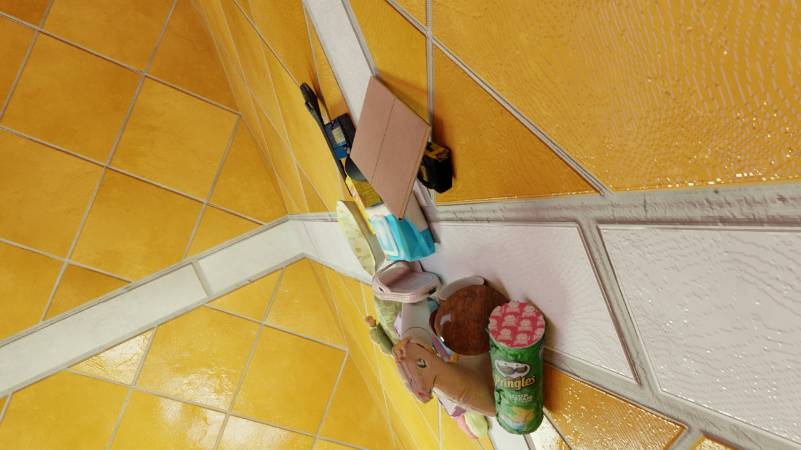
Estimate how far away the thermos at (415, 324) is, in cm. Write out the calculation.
Edge pixels: (426, 299), (426, 348)
True span across the line of sight ~ 8.5 cm
Apparent span = 348 - 299 = 49 px
Focal length ~ 570 px
Distance from the camera = focal length * true span / apparent span = 570 * 8.5 / 49 = 98.9 cm
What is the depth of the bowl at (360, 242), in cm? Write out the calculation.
Edge pixels: (337, 200), (378, 269)
True span across the line of sight ~ 18.2 cm
Apparent span = sqrt((378 - 337)**2 + (269 - 200)**2) = 80 px
Distance from the camera = focal length * true span / apparent span = 570 * 18.2 / 80 = 129.7 cm
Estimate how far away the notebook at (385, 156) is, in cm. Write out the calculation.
Edge pixels: (371, 77), (399, 219)
True span across the line of sight ~ 21.4 cm
Apparent span = sqrt((399 - 371)**2 + (219 - 77)**2) = 145 px
Distance from the camera = focal length * true span / apparent span = 570 * 21.4 / 145 = 84.1 cm
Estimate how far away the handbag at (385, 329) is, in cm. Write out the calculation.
Edge pixels: (389, 300), (386, 355)
True span across the line of sight ~ 12.4 cm
Apparent span = sqrt((389 - 386)**2 + (355 - 300)**2) = 55 px
Distance from the camera = focal length * true span / apparent span = 570 * 12.4 / 55 = 128.5 cm
